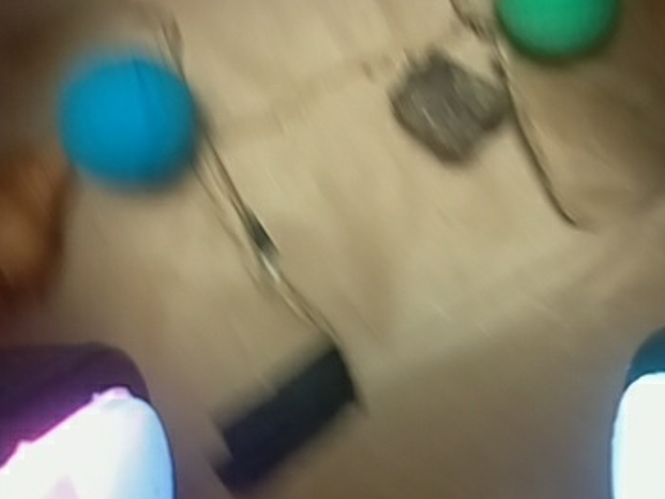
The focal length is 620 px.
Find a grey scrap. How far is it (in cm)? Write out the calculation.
Location: (445, 106)
Opposite edges: (409, 71), (486, 134)
Apparent size = √((486 − 409)² + (134 − 71)²) = 99 px
Real size ≈ 3.3 cm
Distance = focal length × real size ÷ apparent size = 620 × 3.3 ÷ 99 = 20.7 cm
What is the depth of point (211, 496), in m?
0.21
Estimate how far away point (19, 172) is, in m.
0.20
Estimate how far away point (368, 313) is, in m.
0.21
